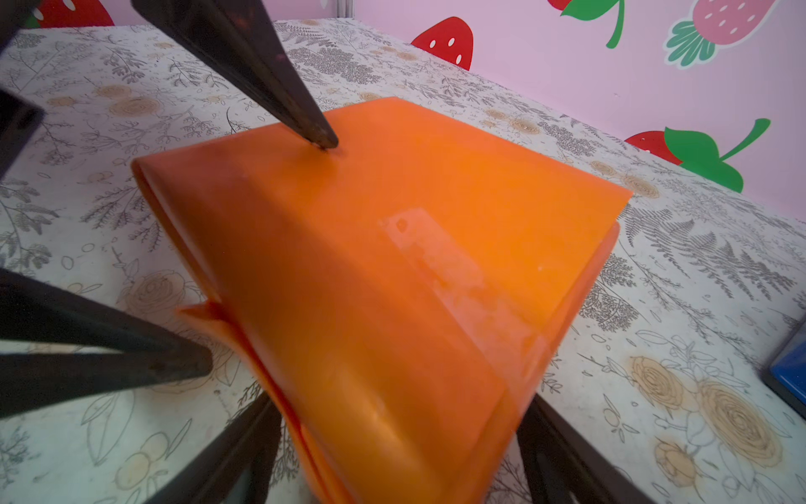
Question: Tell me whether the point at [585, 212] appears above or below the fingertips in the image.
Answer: Above

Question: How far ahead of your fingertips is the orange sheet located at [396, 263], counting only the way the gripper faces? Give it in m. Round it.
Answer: About 0.01 m

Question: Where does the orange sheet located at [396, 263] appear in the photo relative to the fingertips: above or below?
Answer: Above

